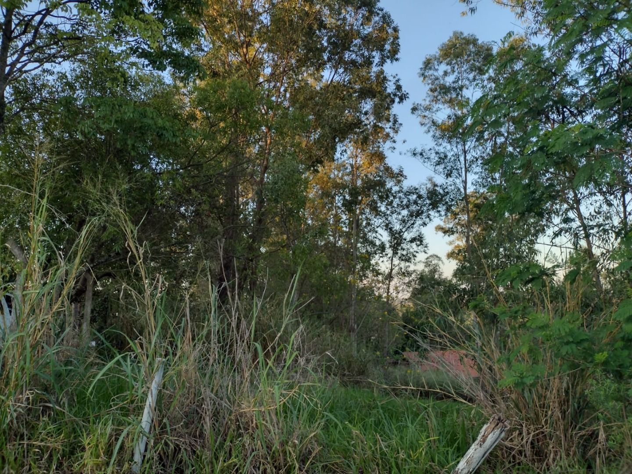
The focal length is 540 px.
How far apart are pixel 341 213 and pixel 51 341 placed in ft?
48.9

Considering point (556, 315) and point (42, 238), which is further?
point (556, 315)

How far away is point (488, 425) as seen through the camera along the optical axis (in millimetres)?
3205

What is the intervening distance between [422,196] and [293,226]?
7.79m

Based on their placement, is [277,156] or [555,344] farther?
[277,156]

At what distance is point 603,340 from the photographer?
3838 millimetres

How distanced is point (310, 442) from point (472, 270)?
40.8 ft

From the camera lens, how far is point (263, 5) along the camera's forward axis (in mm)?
14500

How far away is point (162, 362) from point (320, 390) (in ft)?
4.55

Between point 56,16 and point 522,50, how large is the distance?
7110 mm

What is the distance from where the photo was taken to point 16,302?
3.30 metres

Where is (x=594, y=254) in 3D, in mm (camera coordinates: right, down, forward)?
(2460, 153, 4801)

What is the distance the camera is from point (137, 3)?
8.60m

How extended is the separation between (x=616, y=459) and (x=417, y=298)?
6.11 meters

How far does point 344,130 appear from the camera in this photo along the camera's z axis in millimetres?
15844

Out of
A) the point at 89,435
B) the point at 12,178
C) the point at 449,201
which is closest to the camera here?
the point at 89,435

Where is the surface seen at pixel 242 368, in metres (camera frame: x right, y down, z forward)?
(-0.49, 0.88, 3.63)

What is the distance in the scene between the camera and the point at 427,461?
11.1ft

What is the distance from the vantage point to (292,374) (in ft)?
13.5

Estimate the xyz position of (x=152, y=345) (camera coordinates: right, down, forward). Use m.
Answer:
(-0.98, 0.65, 3.24)

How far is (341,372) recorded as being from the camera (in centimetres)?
781

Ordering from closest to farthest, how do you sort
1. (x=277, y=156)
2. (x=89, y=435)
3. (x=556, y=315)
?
(x=89, y=435) → (x=556, y=315) → (x=277, y=156)

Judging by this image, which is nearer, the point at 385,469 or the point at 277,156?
the point at 385,469
